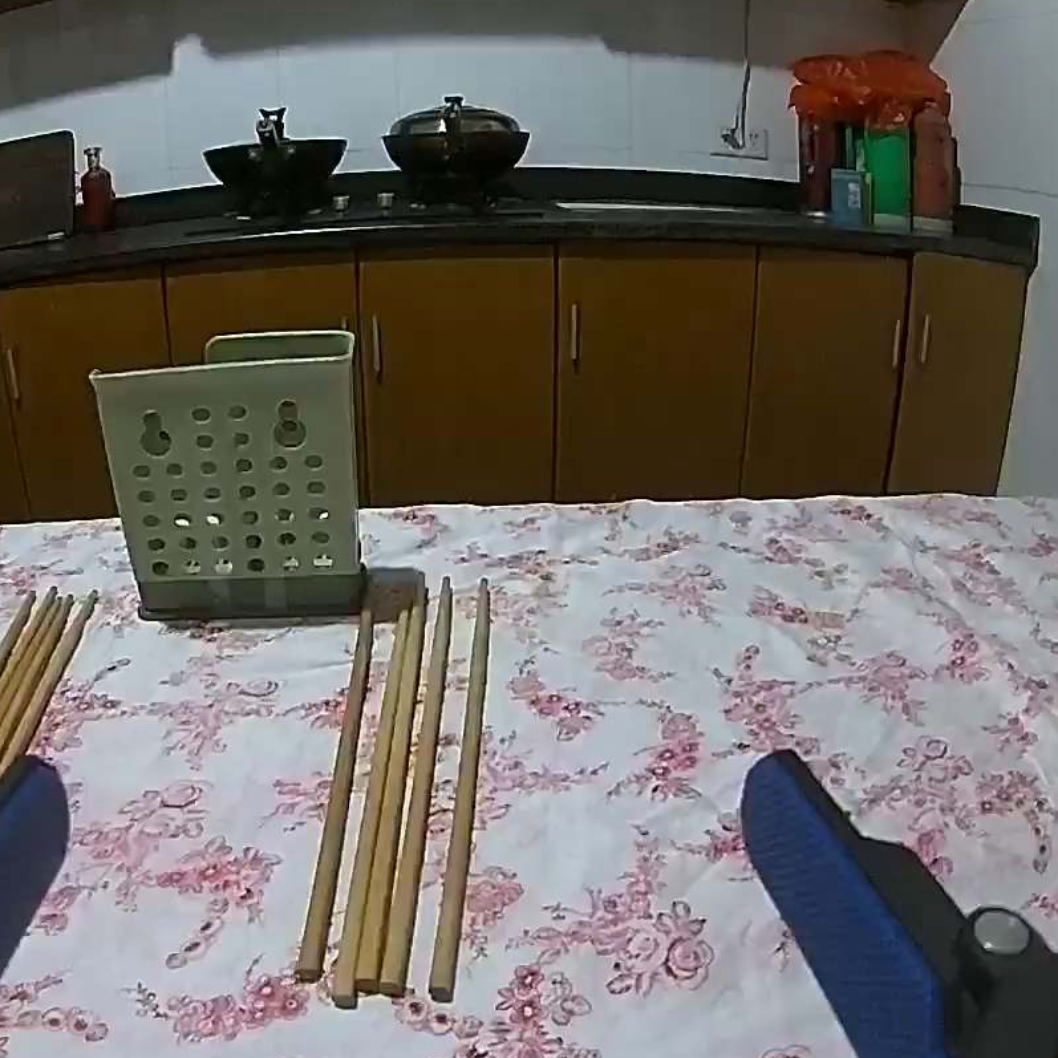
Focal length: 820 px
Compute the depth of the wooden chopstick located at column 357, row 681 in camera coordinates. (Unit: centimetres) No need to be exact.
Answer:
Around 38 centimetres
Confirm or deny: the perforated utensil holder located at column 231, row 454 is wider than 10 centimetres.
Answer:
Yes
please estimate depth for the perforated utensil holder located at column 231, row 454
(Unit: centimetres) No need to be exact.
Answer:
Around 41 centimetres
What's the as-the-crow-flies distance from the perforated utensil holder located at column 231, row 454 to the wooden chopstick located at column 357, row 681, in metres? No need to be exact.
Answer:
Around 0.13 metres
